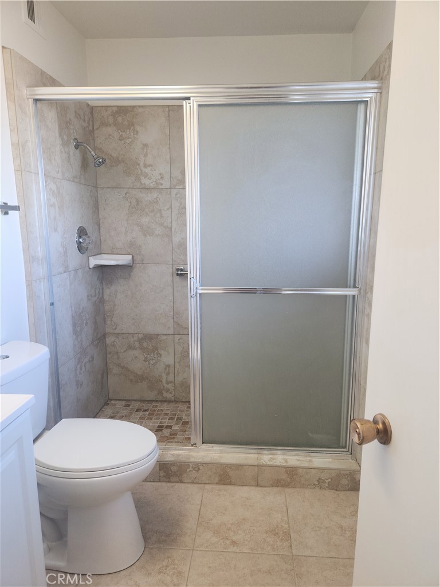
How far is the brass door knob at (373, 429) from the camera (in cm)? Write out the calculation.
Edges: (350, 430), (391, 430)
Real size: about 8.5 cm
Size in the image = 391 - 350 = 41 px
Focal length: about 390 px
Distance = focal length * real size / size in the image = 390 * 8.5 / 41 = 80.9 cm
